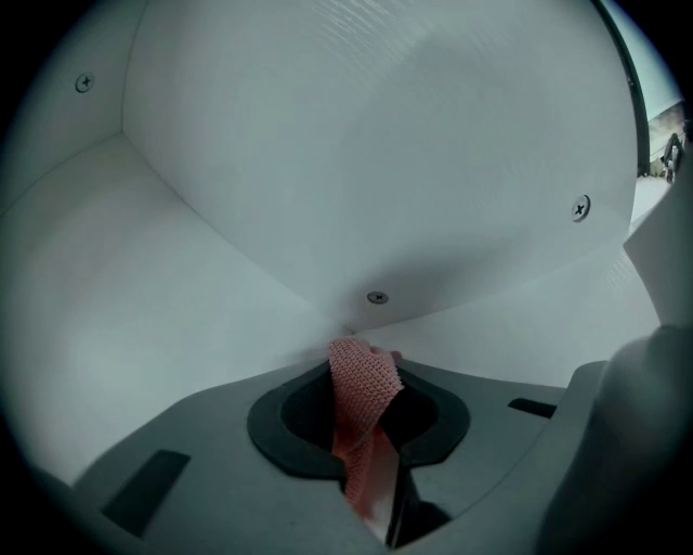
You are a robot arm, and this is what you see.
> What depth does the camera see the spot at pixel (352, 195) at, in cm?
6.8 centimeters
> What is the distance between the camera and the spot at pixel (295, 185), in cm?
6.9 centimeters
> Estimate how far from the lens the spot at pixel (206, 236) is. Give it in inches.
3.5 inches
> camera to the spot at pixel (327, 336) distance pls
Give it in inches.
5.3 inches
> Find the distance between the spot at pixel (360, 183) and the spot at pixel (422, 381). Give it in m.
0.093 meters
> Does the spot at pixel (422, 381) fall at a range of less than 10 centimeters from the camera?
yes
